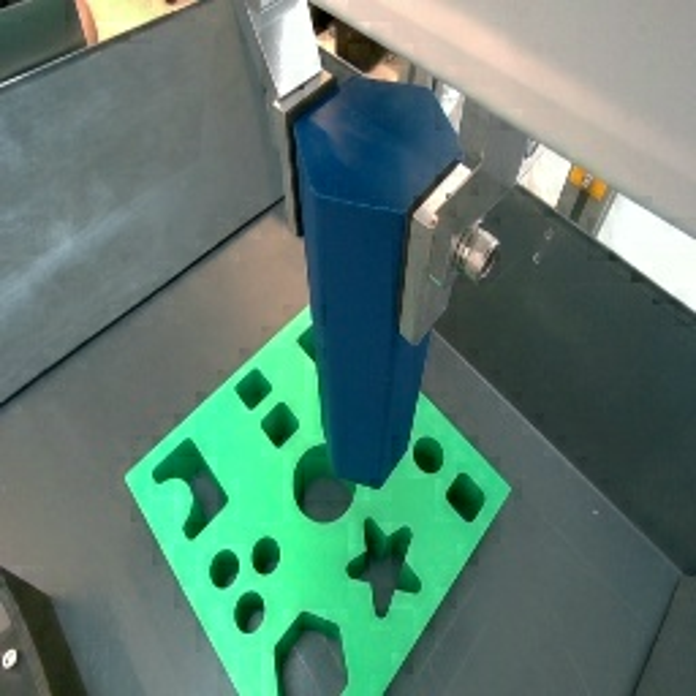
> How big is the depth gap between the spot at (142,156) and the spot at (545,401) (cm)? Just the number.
6.8
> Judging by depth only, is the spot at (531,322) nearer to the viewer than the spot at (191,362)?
Yes
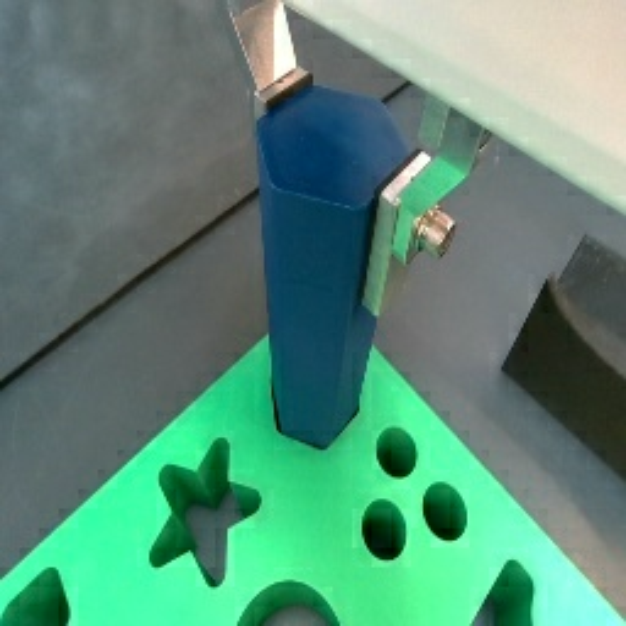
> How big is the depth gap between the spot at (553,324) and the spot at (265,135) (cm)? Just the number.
11.2
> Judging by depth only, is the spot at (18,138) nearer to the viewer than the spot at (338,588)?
No
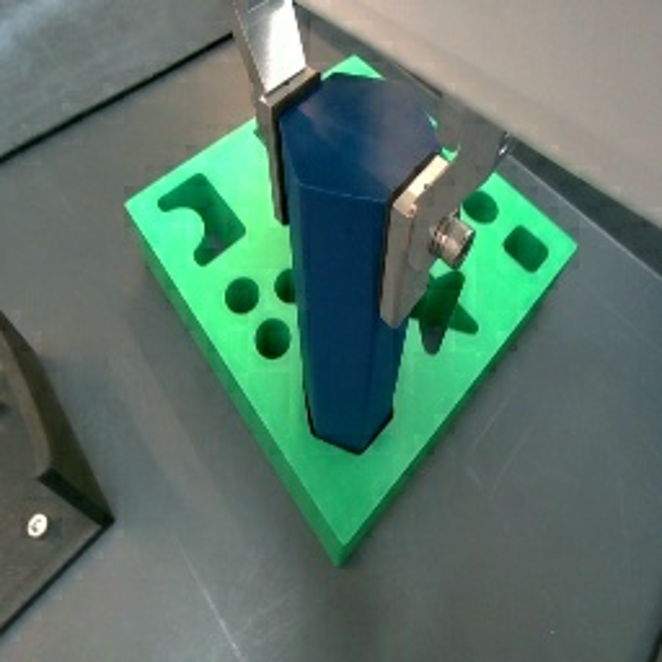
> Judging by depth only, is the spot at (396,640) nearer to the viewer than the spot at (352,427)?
No
